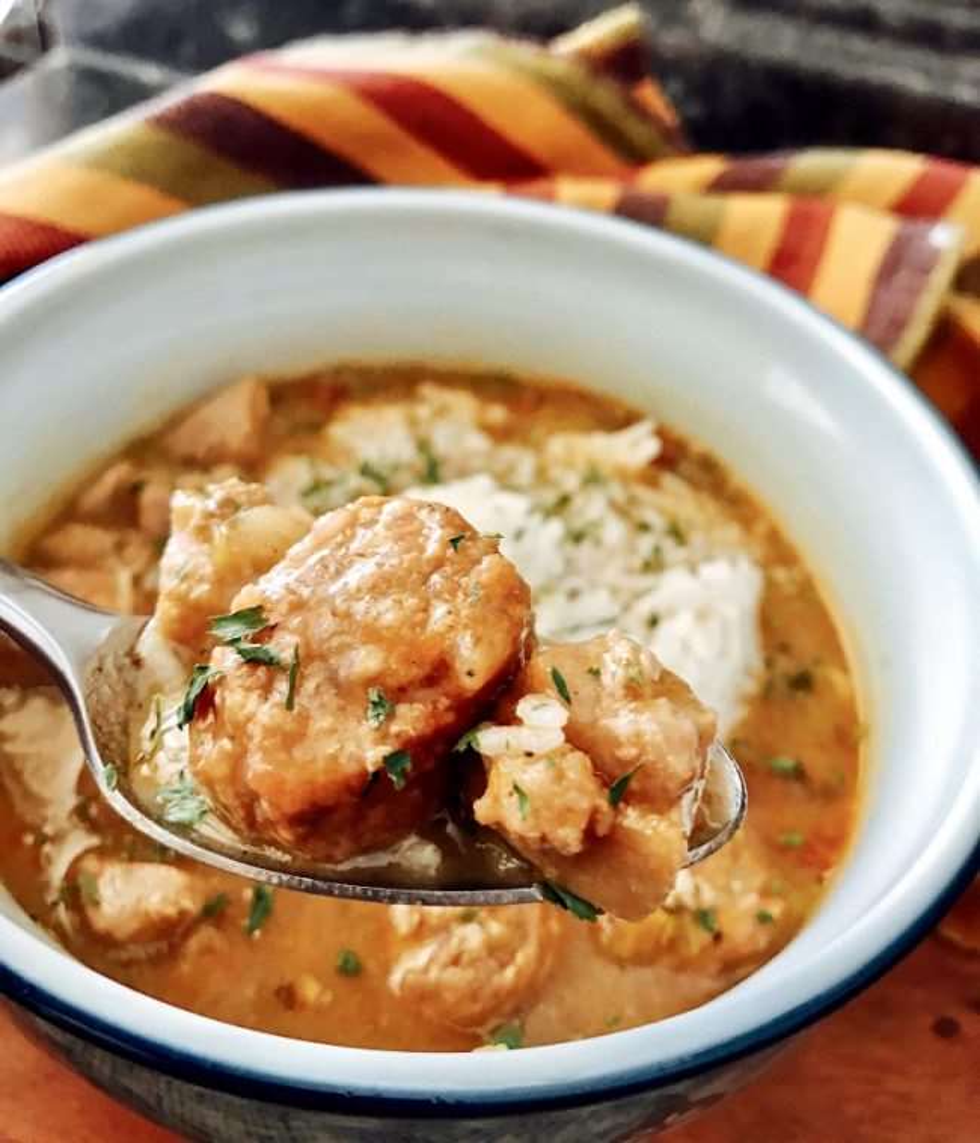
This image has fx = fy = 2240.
<question>Between the white rice at pixel [567, 528] and the surface at [100, 837], which is at greater depth?</question>
<answer>white rice at pixel [567, 528]</answer>
<question>Tell me the distance from the viewpoint to the surface at [837, 430]. Give it in centimeters. A rough figure will do. Digits only.</question>
<answer>25</answer>
<question>Given 8 cm, is the surface at [605, 799] nearer the camera than that?</question>
<answer>no</answer>
<question>Distance, the white rice at pixel [567, 528] to the surface at [508, 115], in centimeters? A rough figure will do. Digits only.</question>
<answer>6</answer>
<question>How far off is the surface at [508, 115] from whoever took this picture, in centimeters? A rough figure will do. Digits only.</question>
<answer>29</answer>
<question>How much distance lies between the surface at [100, 837] and the surface at [837, 430], point to point, in centimeters? A rough figure will do. Digits only.</question>
<answer>9</answer>
